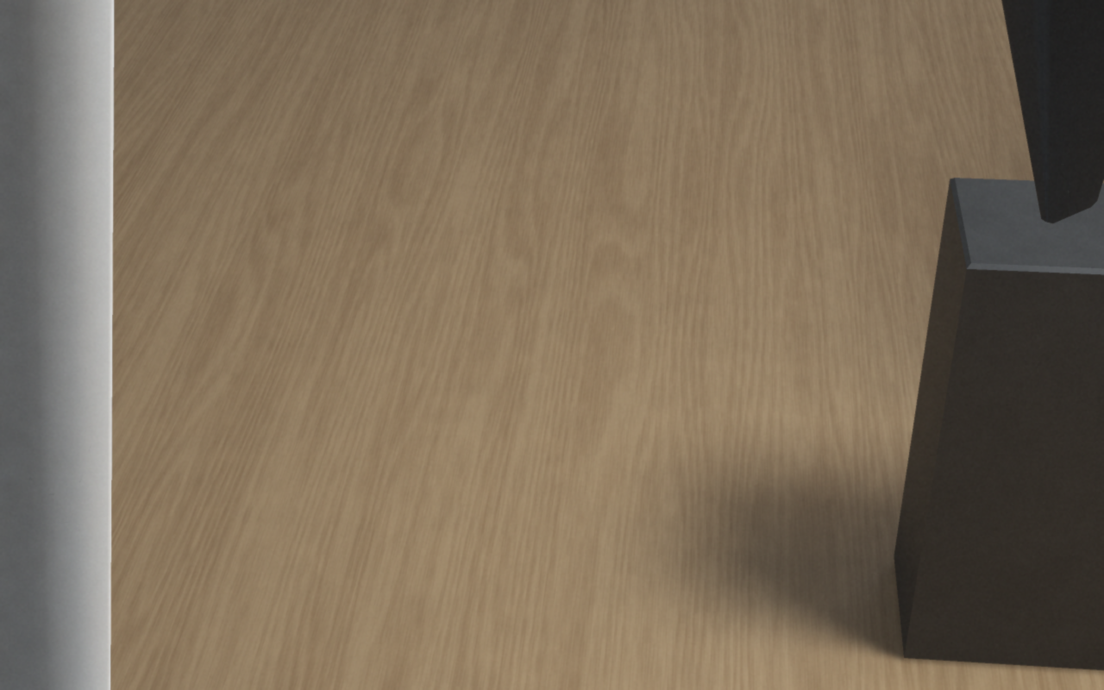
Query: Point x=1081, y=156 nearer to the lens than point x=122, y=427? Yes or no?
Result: Yes
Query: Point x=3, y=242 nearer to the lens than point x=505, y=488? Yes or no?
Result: Yes
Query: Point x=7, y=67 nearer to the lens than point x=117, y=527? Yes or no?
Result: Yes
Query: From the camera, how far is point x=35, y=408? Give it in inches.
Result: The depth is 11.4 inches.
